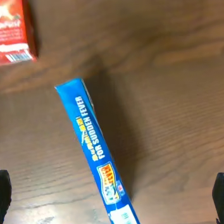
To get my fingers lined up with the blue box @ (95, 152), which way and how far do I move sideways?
left: 1.5cm
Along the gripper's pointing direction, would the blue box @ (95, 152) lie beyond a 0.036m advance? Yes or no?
yes
